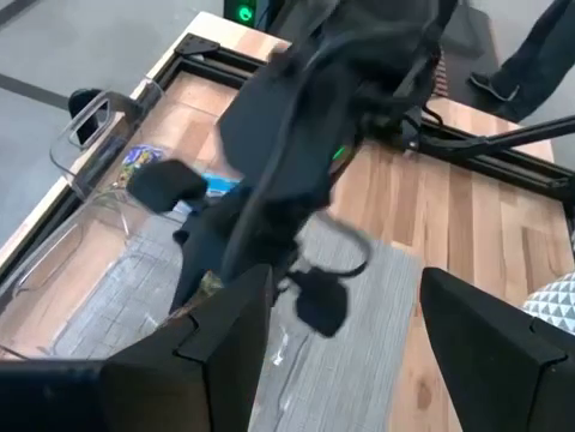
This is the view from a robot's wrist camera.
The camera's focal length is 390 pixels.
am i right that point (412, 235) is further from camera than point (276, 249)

yes

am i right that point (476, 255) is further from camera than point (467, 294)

yes

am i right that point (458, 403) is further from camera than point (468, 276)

no

